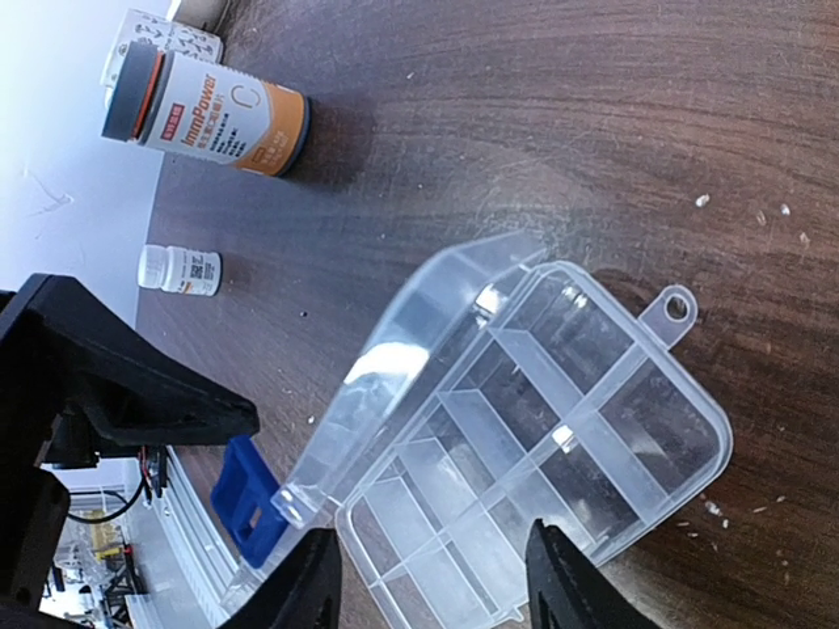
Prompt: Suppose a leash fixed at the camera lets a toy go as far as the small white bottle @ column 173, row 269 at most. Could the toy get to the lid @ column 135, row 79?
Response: yes

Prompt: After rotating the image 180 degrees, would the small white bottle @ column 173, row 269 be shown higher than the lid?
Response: yes

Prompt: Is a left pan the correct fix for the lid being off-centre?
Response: yes

